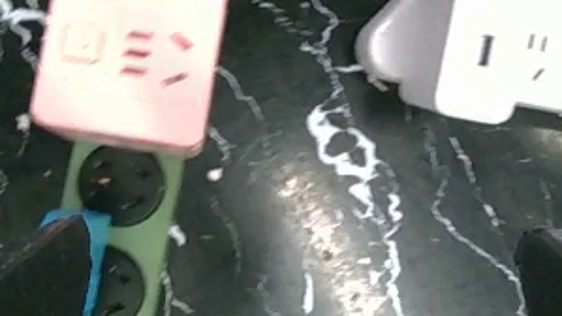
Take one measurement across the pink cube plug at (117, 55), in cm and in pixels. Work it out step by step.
Physical size ≈ 5.9 cm
Edge pixels: (42, 43), (213, 72)
Apparent size = sqrt((213 - 42)^2 + (72 - 43)^2) = 173 px
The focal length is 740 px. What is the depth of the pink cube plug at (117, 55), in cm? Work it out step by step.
Distance from the camera = focal length * physical size / apparent size = 740 * 5.9 / 173 = 25.2 cm
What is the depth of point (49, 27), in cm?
25.2
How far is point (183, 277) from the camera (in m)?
0.34
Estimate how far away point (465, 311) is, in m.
0.36
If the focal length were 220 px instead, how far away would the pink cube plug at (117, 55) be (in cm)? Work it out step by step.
Distance from the camera = focal length * physical size / apparent size = 220 * 5.9 / 173 = 7.5 cm
